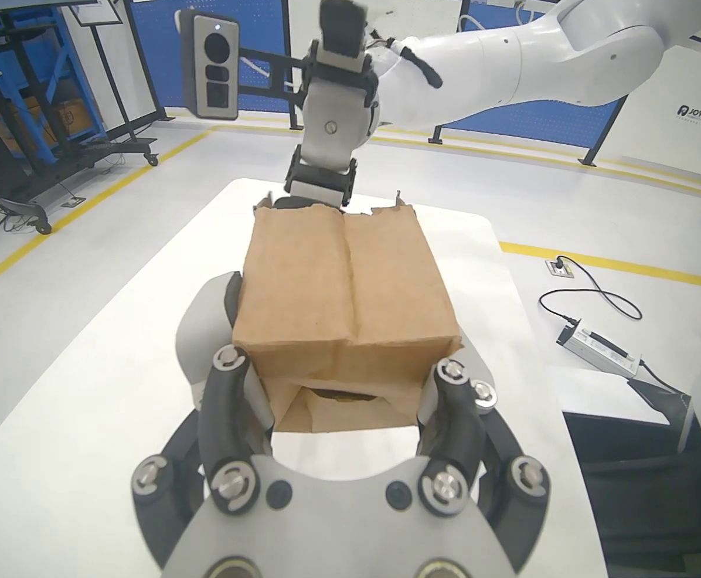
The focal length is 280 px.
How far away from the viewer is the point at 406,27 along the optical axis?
87.46 inches

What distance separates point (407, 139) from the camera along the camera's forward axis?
2.806 meters

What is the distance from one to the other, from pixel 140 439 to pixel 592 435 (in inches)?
31.17

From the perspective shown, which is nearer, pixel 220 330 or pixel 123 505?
pixel 220 330

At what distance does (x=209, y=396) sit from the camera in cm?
7.3

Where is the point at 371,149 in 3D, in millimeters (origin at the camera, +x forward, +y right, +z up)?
(2642, 194, 1306)

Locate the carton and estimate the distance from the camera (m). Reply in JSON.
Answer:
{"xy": [344, 288], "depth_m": 0.101}

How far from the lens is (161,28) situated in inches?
95.14

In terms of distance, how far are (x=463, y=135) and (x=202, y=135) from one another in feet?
8.448

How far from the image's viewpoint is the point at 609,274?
4.807 feet

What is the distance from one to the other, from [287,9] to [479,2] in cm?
154.1

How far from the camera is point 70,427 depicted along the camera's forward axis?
0.250 metres

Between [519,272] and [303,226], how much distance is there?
160.9cm

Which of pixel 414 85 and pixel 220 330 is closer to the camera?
pixel 220 330

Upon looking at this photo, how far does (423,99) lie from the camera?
25.8 cm

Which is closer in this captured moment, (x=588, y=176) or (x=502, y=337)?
(x=502, y=337)

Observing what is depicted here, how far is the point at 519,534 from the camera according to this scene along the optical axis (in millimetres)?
54

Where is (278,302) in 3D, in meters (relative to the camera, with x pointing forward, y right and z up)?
(0.095, -0.025, -0.005)
